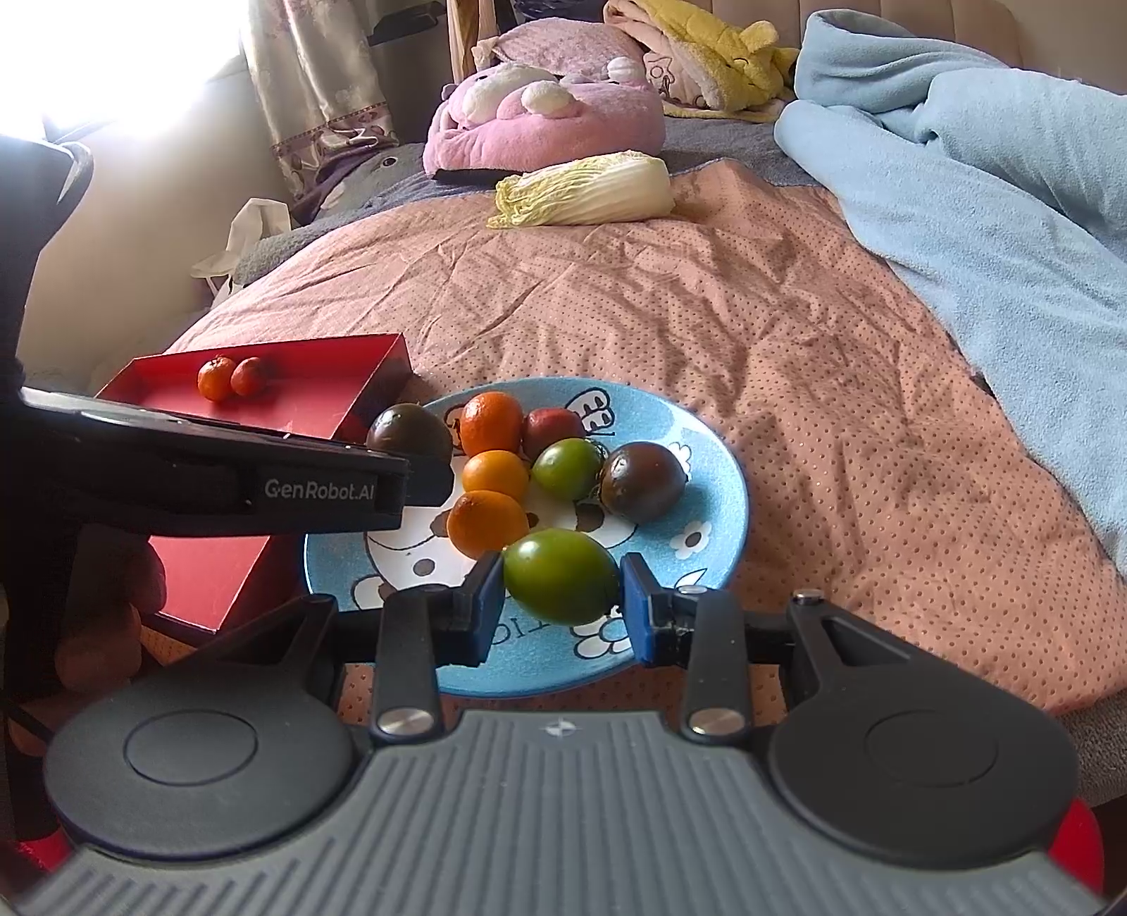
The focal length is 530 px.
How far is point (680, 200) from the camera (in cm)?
54.1
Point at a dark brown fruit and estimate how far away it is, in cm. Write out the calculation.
Pixel: (643, 478)
Edges: (604, 463), (679, 499)
Span in pixels = √((679 - 604)² + (499 - 463)²) = 83 px
Real span ≈ 3.8 cm
Depth = focal length · real span / span in pixels = 530 · 3.8 / 83 = 24.3 cm
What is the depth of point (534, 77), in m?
0.662
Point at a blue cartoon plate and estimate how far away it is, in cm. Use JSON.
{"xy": [694, 545], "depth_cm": 22.1}
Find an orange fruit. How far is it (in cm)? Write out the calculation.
Pixel: (487, 520)
Edges: (449, 538), (518, 503)
Span in pixels = √((518 - 449)² + (538 - 503)²) = 77 px
Real span ≈ 3.4 cm
Depth = focal length · real span / span in pixels = 530 · 3.4 / 77 = 23.4 cm
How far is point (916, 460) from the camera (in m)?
0.228
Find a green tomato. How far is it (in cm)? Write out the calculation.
Pixel: (561, 573)
Edges: (561, 529), (561, 624)
Span in pixels = 624 - 529 = 95 px
Real span ≈ 2.5 cm
Depth = focal length · real span / span in pixels = 530 · 2.5 / 95 = 13.9 cm
